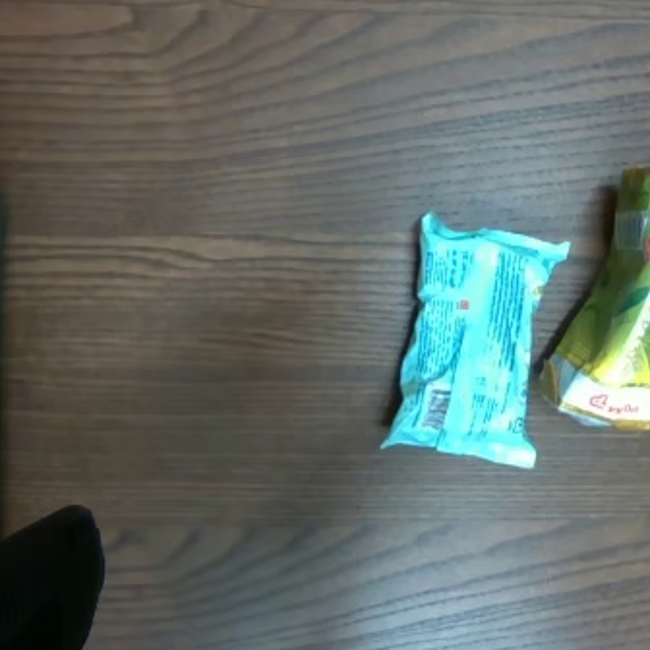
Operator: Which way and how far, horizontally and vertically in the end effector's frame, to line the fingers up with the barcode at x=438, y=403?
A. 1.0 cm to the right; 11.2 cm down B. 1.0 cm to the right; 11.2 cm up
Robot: A
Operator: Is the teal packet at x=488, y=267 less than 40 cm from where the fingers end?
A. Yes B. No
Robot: A
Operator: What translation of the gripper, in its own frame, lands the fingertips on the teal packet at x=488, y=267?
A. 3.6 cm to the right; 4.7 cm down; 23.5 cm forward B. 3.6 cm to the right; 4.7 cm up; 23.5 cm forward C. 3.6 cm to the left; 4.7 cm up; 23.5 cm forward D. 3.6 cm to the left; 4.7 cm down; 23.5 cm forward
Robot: A
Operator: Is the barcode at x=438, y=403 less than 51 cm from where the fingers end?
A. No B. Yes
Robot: B
